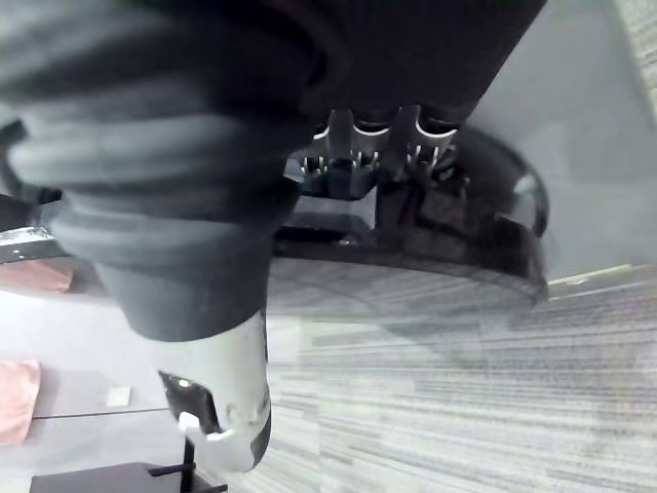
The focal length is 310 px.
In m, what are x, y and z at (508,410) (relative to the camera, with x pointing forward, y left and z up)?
(0.511, -0.310, -0.253)

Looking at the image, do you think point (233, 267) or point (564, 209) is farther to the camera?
point (564, 209)

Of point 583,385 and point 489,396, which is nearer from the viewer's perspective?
point 583,385

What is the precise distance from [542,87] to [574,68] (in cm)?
2.1

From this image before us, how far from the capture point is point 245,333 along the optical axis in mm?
78

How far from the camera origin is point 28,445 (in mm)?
1094

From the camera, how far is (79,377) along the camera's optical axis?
125.4 cm

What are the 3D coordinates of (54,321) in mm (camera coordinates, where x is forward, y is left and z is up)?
(1251, 1088, -263)

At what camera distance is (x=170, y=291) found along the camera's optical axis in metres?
0.061

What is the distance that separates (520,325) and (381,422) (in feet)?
1.256

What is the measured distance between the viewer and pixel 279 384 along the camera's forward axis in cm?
107.0

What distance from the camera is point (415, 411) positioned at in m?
0.647

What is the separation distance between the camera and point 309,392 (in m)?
0.931

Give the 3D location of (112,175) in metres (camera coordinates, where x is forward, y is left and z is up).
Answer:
(0.046, 0.031, 0.012)

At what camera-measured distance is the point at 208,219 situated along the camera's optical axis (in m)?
0.055

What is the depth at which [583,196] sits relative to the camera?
0.898 ft

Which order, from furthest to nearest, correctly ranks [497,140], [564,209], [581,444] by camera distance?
[581,444]
[564,209]
[497,140]

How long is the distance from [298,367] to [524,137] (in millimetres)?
902

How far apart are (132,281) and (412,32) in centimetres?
6.5

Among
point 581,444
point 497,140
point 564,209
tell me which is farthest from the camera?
point 581,444

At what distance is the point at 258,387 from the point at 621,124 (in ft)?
1.003

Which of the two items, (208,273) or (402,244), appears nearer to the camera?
(208,273)

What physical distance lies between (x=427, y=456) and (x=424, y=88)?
71.8 centimetres
